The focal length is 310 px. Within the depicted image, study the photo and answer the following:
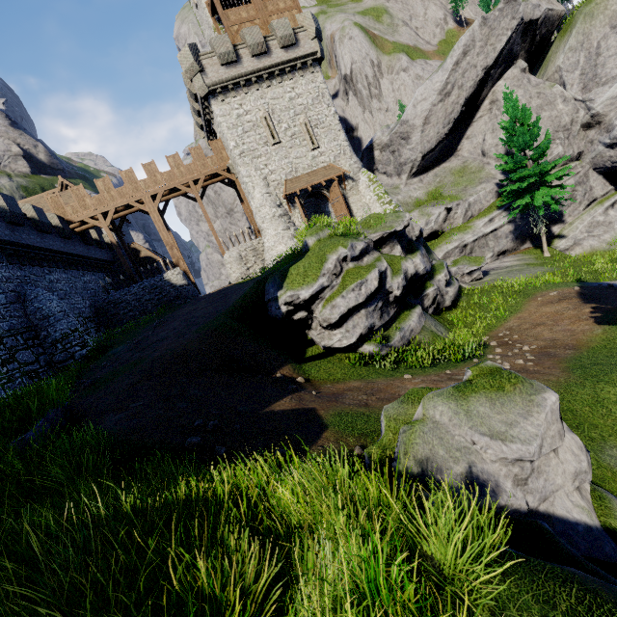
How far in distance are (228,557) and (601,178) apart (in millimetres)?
39238

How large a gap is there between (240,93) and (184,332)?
2120cm

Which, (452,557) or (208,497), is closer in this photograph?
(452,557)

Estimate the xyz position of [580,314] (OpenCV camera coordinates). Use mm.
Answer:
(12904, 297, 14617)

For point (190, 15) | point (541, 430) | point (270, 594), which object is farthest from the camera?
point (190, 15)

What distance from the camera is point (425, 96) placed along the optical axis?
30.0 metres

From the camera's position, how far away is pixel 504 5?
26.2 metres

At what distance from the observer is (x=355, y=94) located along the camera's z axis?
4981 cm

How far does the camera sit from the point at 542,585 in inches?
105

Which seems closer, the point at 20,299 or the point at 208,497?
the point at 208,497

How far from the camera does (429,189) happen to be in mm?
32031

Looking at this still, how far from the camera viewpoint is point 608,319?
527 inches

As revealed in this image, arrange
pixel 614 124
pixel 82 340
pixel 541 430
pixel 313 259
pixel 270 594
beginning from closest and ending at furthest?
pixel 270 594 → pixel 541 430 → pixel 313 259 → pixel 82 340 → pixel 614 124

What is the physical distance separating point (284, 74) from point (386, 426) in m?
29.3

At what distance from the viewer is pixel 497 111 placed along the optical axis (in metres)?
29.7

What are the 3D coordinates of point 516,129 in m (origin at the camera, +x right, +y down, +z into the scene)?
(15.83, -13.62, 23.50)

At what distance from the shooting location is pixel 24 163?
238ft

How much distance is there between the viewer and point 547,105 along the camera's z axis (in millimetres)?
27625

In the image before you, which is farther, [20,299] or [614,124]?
[614,124]

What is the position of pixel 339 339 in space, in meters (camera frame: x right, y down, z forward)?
(1.36, 1.36, 13.40)

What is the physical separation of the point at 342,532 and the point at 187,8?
10845 centimetres

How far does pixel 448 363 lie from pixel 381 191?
19.2 m

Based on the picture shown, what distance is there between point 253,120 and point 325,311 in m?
20.5
